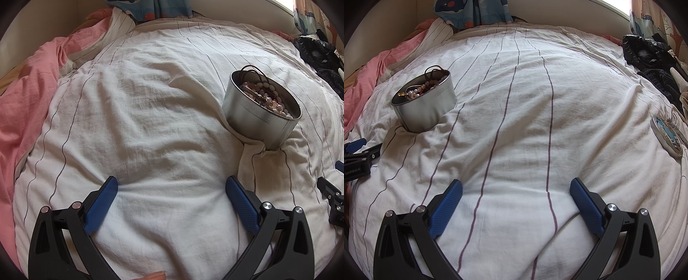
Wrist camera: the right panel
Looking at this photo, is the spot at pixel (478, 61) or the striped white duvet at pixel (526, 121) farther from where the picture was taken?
The spot at pixel (478, 61)

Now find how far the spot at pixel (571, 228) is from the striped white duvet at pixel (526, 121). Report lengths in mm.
~110 mm

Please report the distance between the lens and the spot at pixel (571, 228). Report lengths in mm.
~71 mm

